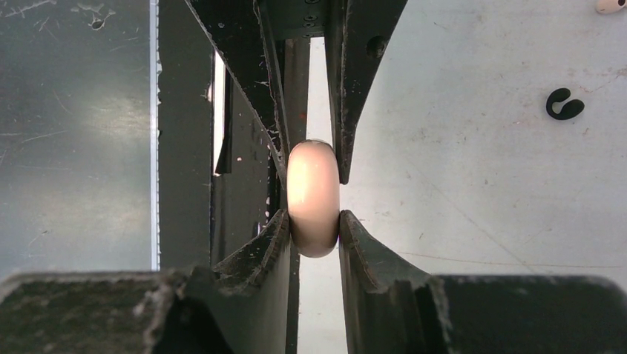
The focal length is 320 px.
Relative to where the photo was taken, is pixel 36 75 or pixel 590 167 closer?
pixel 590 167

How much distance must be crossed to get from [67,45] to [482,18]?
0.408 meters

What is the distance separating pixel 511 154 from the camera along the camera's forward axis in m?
0.280

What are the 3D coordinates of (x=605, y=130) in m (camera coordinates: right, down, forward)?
(0.248, -0.039, 0.266)

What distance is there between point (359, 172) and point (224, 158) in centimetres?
13.4

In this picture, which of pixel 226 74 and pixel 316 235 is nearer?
pixel 316 235

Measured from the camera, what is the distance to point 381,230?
12.02 inches

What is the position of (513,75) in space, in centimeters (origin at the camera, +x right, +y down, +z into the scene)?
(17.4, -8.8, 27.3)

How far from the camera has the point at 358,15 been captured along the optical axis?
0.100 meters

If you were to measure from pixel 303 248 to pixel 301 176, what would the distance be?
3.1 centimetres

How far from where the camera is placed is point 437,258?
0.299 m

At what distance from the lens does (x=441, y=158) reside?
29.0 centimetres

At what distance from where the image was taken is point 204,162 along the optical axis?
32.2 centimetres

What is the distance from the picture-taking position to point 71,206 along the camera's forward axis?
13.90 inches

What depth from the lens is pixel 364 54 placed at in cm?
11.4

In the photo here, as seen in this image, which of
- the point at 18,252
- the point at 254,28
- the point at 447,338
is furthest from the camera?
the point at 18,252

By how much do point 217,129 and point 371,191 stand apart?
0.534 ft

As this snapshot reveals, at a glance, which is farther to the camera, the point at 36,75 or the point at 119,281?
the point at 36,75

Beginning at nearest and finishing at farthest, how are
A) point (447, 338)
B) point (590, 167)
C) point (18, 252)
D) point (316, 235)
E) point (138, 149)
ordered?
point (447, 338), point (316, 235), point (590, 167), point (138, 149), point (18, 252)

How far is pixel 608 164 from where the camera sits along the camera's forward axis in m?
0.268

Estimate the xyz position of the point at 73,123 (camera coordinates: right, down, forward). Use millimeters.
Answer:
(-258, -58, 342)

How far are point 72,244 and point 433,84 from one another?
41.8 cm

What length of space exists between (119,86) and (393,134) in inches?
11.12
